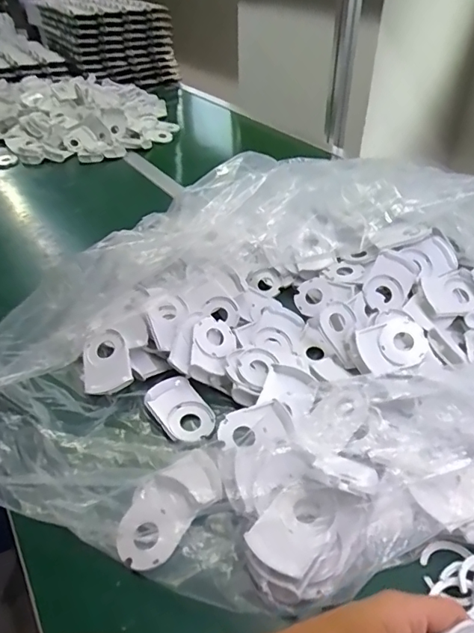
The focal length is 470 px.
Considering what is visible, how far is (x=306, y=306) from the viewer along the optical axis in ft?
2.125

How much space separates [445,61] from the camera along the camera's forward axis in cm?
157.5

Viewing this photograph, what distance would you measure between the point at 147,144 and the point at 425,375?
101.6 centimetres

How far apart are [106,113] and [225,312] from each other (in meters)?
0.862

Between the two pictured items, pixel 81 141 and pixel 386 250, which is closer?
pixel 386 250

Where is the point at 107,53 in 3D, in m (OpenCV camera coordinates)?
(-0.455, -0.922, 1.650)

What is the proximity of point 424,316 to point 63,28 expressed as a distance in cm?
170.5

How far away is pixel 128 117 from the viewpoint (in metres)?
1.273

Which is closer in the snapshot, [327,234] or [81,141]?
[327,234]

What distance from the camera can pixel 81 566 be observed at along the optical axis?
41.0cm

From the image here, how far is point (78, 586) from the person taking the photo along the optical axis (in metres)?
0.406

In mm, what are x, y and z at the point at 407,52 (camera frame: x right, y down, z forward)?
(526, -815, 1456)

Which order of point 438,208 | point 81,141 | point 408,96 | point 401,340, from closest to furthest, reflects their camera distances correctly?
point 401,340 < point 438,208 < point 81,141 < point 408,96

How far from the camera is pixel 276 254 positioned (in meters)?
0.628

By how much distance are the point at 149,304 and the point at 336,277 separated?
26.4cm

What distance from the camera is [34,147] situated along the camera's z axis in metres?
1.226

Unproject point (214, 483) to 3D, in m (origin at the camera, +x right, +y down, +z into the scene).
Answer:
(-0.021, 0.157, 0.443)

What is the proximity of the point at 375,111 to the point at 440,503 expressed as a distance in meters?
1.406

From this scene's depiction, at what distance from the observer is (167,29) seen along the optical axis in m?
1.639

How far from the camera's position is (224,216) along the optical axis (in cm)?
61.3

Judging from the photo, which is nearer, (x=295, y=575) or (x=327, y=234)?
(x=295, y=575)

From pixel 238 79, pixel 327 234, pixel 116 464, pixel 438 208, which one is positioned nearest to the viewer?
pixel 116 464

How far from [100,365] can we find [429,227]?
18.95 inches
